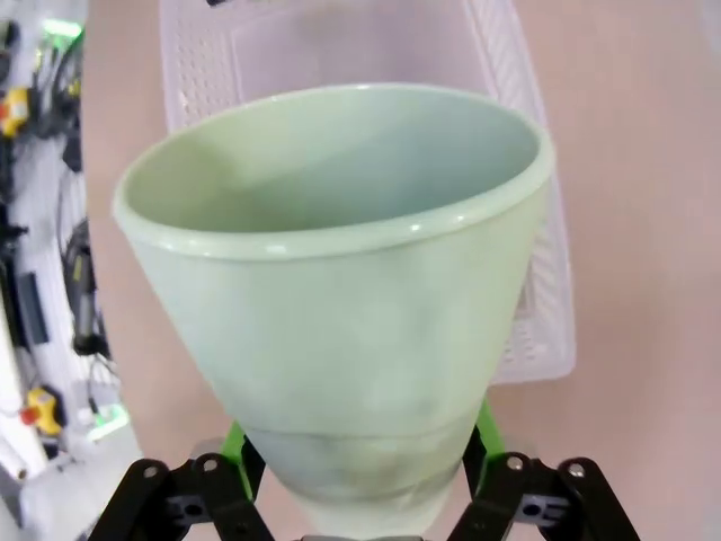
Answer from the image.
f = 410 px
the depth at the surface at (599, 503)?
(A) 73mm
(B) 115mm
(C) 47mm
=> (A) 73mm
Depth of the surface at (501, 458) from the viewer?
(A) 97mm
(B) 64mm
=> (A) 97mm
What depth would a depth sensor at the camera report for the surface at (597, 396)?
(A) 254mm
(B) 126mm
(C) 513mm
(D) 1036mm
=> (A) 254mm
Does the camera see the surface at (652, 177) from a shorter distance than the surface at (575, 442)?
(A) Yes
(B) No
=> (A) Yes
how much further back is the surface at (65, 511) compared to the surface at (580, 318)
(A) 235mm
(B) 152mm
(C) 362mm
=> (B) 152mm
What's the 3D distance the surface at (597, 396) to the surface at (652, 177)?
(A) 157mm
(B) 57mm
(C) 94mm
=> (A) 157mm
